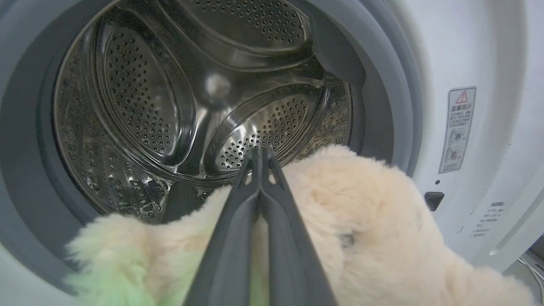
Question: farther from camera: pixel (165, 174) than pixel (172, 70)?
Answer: Yes

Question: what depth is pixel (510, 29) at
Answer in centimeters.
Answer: 14.4 centimeters

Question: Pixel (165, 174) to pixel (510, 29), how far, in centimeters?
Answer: 62.2 centimeters

